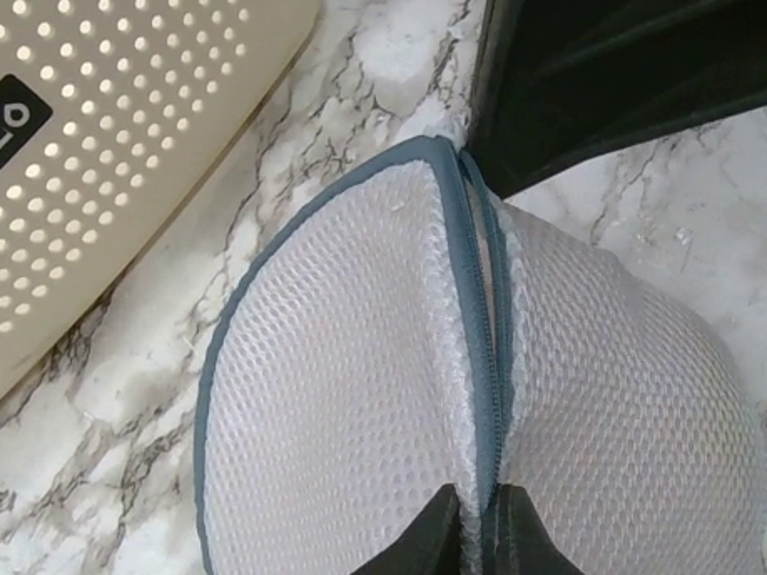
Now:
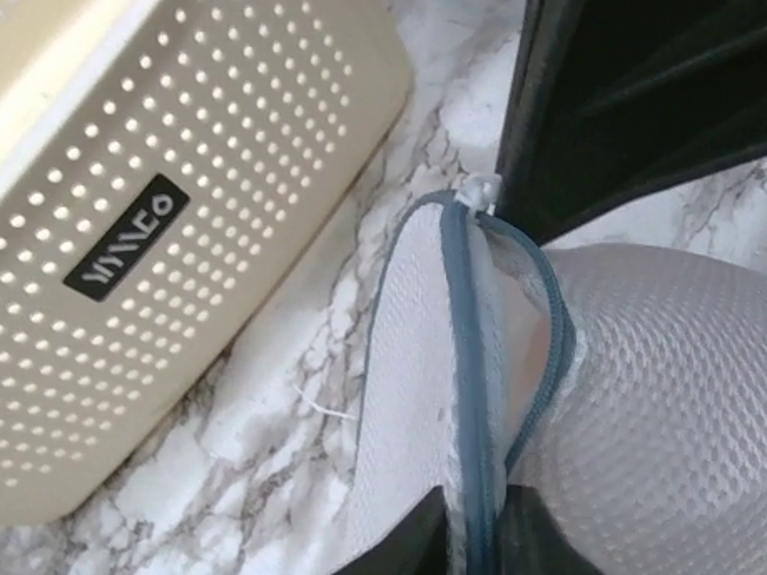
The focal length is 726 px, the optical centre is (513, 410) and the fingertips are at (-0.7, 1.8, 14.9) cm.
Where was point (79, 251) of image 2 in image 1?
out of view
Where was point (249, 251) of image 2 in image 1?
[130, 182]
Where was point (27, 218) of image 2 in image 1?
out of view
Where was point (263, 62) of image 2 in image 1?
out of view
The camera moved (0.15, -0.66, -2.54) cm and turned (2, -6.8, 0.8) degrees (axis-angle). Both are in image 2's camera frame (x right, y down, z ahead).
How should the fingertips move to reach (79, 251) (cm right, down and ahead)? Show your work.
Same point in image 1: out of view, so can't triangulate
Estimated depth ≈ 27.6 cm
Right of the camera ≈ -16.7 cm
Down from the camera ≈ -6.1 cm
Offset = (right, down, depth) − fingertips = (-16.7, -6.1, 27.6) − (-0.7, 1.8, 14.9) = (-16.0, -7.9, 12.7) cm
Is that point where the fingertips would close? no
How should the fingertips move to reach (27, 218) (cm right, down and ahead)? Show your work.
Same point in image 1: out of view, so can't triangulate
Estimated depth ≈ 25.2 cm
Right of the camera ≈ -17.1 cm
Down from the camera ≈ -6.8 cm
Offset = (right, down, depth) − fingertips = (-17.1, -6.8, 25.2) − (-0.7, 1.8, 14.9) = (-16.4, -8.6, 10.3) cm
Is that point where the fingertips would close? no
